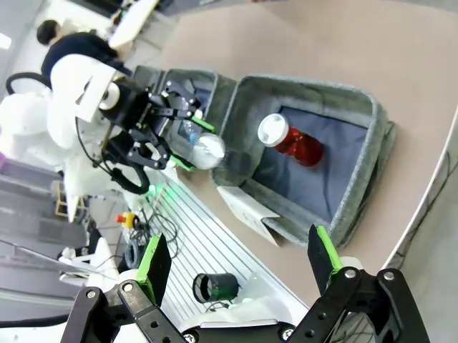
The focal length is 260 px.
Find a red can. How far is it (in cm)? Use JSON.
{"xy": [279, 136], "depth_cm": 35.4}
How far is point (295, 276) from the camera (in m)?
0.420
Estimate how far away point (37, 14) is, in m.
3.016
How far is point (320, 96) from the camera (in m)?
0.394
